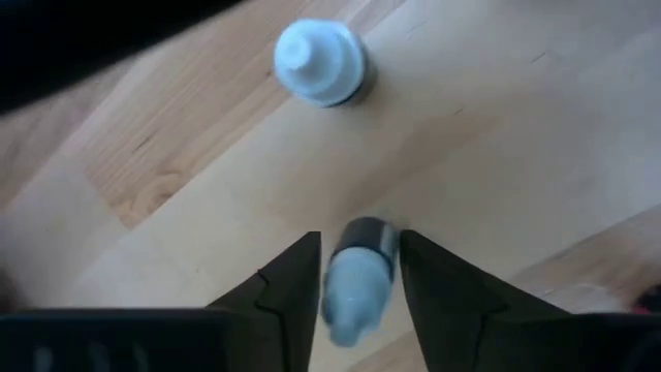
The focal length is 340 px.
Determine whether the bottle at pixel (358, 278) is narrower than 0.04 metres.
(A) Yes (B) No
A

